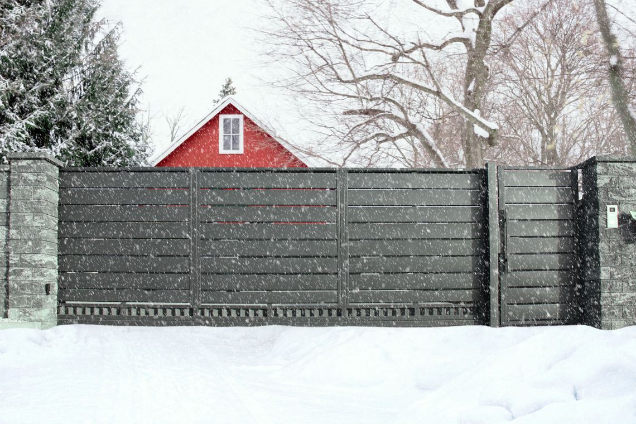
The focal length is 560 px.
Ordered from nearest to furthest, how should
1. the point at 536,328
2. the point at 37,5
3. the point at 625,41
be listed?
the point at 536,328
the point at 625,41
the point at 37,5

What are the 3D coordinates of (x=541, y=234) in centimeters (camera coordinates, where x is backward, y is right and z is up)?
(-636, 254, -26)

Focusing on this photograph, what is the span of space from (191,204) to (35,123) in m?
11.1

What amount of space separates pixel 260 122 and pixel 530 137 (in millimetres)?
8577

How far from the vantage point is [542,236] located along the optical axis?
6.36 metres

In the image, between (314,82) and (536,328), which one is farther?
(314,82)

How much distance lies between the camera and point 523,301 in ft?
20.7

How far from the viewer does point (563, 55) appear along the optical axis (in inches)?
601

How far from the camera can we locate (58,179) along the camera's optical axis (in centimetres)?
631

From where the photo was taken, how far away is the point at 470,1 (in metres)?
13.6

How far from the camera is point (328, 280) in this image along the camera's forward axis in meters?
6.23

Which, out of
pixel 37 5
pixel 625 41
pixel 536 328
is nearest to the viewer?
pixel 536 328

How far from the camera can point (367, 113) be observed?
13031 millimetres

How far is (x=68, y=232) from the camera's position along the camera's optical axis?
6.28 metres

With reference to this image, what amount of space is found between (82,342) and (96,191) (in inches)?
65.6

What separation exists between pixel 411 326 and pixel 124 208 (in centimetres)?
346

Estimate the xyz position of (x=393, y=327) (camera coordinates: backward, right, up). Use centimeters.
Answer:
(-612, 82, -126)

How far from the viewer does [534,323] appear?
20.7 ft

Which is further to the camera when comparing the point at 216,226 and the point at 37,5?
the point at 37,5

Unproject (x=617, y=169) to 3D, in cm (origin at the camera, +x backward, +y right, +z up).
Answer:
(-625, 334, 48)

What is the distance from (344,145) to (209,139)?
521 cm

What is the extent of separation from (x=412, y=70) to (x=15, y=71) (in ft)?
35.0

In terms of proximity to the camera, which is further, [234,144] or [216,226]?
[234,144]
